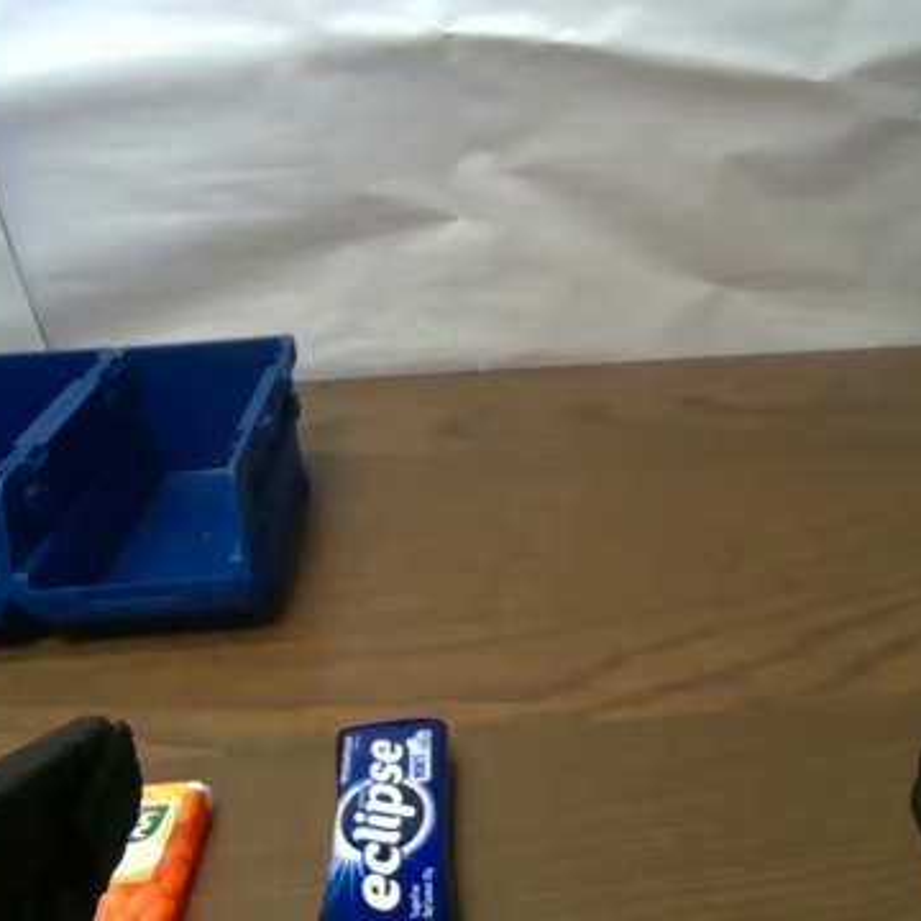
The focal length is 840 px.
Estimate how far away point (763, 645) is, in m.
0.357
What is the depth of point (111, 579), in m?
0.407
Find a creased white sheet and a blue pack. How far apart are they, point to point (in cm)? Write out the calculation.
Creased white sheet: at (441, 182), depth ≈ 54.8 cm
Blue pack: at (390, 848), depth ≈ 25.2 cm
Difference in the image plane ≈ 30.2 cm
Depth difference = 54.8 − 25.2 = 29.6 cm
Distance = √(difference in the image plane² + depth difference²) = √(30.2² + 29.6²) = 42.3 cm
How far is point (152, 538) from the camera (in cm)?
43.8
